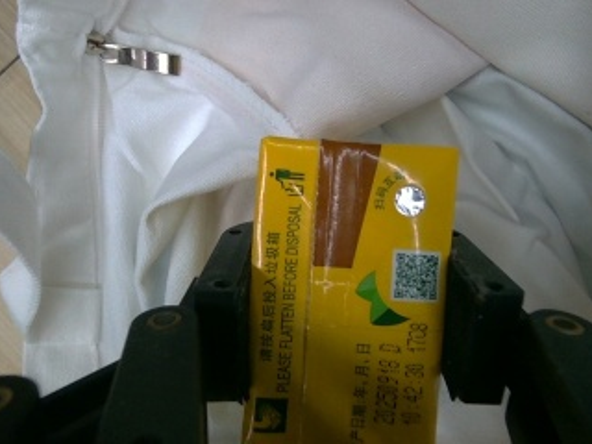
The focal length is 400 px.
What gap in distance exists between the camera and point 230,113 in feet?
0.51

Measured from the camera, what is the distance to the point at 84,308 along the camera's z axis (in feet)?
0.56

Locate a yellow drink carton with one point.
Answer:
[352, 278]

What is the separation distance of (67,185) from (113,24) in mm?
66

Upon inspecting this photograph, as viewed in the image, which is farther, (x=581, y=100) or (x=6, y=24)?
(x=6, y=24)

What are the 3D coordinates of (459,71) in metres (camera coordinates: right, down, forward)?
(0.062, -0.057, 0.151)

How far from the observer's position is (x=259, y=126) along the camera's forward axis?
0.463ft

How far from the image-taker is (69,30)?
144mm

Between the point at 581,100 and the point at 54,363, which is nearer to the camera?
the point at 581,100

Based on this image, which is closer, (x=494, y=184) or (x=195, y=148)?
(x=195, y=148)

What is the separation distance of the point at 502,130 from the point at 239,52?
0.379 ft

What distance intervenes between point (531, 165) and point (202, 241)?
0.14 meters

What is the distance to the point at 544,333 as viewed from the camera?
0.06 m

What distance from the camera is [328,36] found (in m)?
0.14

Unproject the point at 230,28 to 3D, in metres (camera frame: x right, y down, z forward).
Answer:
(-0.026, -0.077, 0.159)

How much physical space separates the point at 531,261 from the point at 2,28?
0.829ft

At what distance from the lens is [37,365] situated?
160 millimetres

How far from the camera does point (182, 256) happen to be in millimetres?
154
